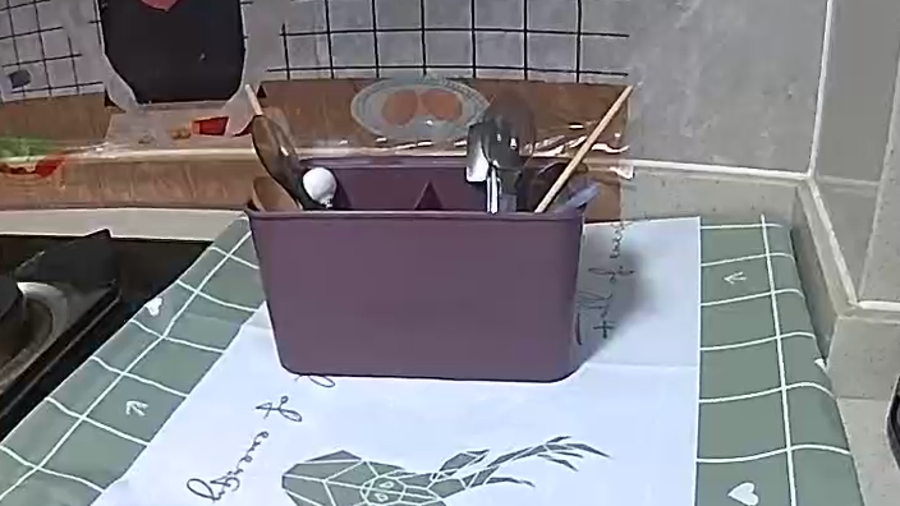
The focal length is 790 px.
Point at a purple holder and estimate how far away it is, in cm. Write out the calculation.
Position in the image: (404, 279)
Endpoints: (259, 262), (576, 272)
Size in pixels = √((576 - 259)² + (272 - 262)²) = 317 px
Real size ≈ 17.8 cm
Depth = focal length × real size / size in pixels = 790 × 17.8 / 317 = 44.4 cm
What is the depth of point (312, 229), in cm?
41.1
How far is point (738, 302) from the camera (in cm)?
50.2
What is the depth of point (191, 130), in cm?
65.9
